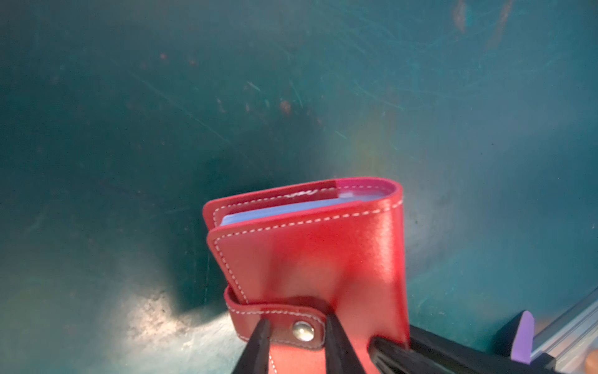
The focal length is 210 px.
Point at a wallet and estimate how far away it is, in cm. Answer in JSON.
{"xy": [306, 244], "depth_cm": 7.4}
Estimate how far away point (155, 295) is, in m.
0.096
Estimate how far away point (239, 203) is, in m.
0.087
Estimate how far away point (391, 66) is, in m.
0.121
